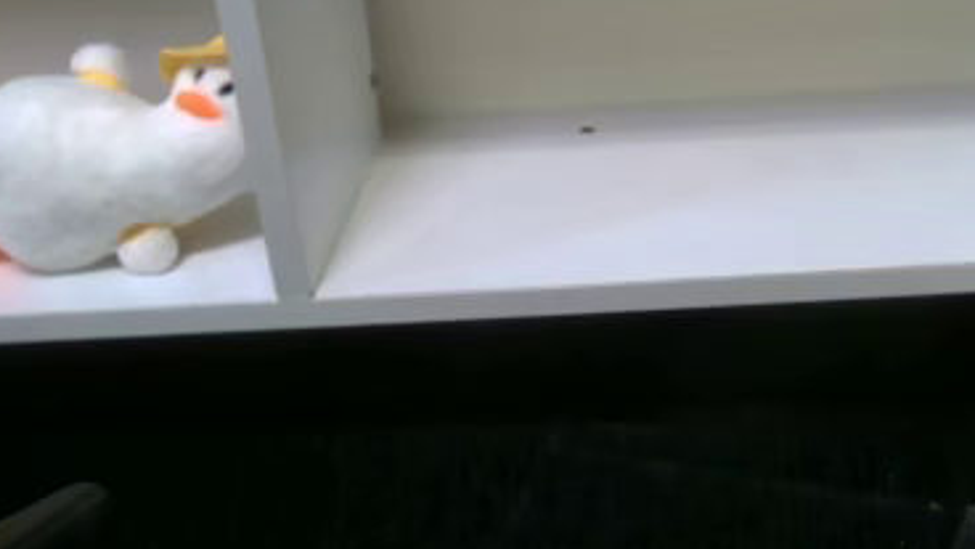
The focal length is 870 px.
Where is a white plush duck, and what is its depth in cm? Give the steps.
Pixel: (96, 168)
Opposite edges: (35, 78), (47, 269)
Span in the image = √((47 − 35)² + (269 − 78)²) = 191 px
Real span ≈ 7.3 cm
Depth = focal length × real span ÷ span in the image = 870 × 7.3 ÷ 191 = 33.3 cm
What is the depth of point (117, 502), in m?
0.357
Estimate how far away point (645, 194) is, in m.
0.373
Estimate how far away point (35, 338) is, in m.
0.318
